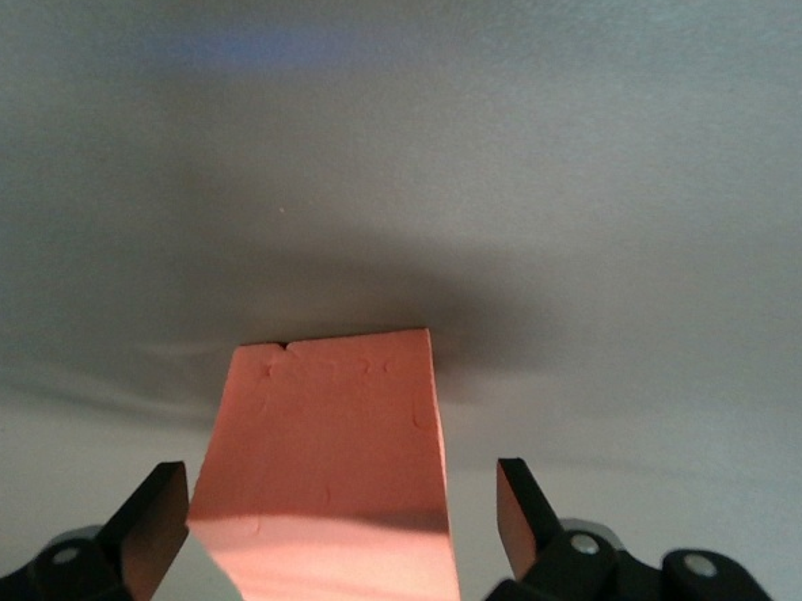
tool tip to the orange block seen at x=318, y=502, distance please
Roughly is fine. 4 cm away.
